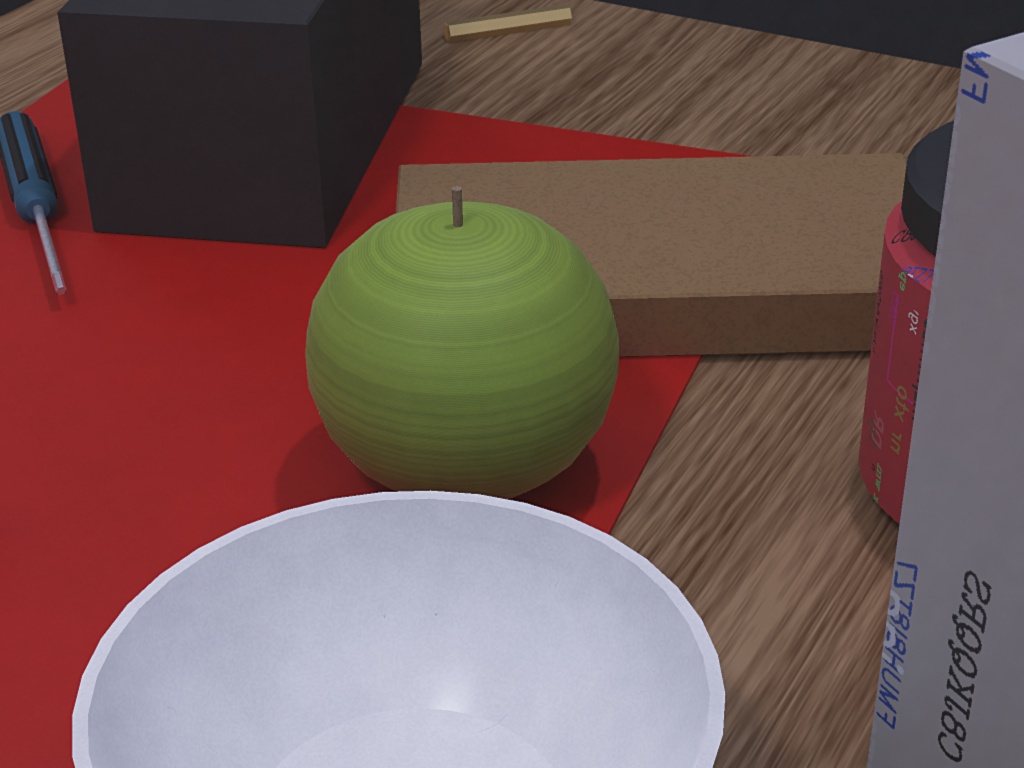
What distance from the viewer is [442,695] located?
398 millimetres

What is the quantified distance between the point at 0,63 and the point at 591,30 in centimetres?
24.6

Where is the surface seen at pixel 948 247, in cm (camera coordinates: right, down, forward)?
(6.6, -2.1, 26.5)

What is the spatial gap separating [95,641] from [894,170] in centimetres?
30.5

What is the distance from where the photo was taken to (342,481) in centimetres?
47.7

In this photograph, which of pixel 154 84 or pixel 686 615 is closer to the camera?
pixel 686 615

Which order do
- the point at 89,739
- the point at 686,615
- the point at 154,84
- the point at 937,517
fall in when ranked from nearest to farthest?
1. the point at 937,517
2. the point at 89,739
3. the point at 686,615
4. the point at 154,84

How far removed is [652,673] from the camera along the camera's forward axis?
37.2cm

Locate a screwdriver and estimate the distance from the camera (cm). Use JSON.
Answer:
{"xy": [30, 182], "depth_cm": 59.8}

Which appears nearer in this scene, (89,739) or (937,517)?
(937,517)

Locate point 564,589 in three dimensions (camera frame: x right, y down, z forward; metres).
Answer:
(0.012, 0.046, 0.392)

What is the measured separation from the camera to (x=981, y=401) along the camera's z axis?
269mm

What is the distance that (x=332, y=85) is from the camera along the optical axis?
0.576 meters

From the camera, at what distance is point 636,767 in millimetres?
365

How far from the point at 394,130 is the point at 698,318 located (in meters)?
0.189

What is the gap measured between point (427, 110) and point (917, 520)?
417 millimetres

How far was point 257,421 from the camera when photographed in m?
0.502

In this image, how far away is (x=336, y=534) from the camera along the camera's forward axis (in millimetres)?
398
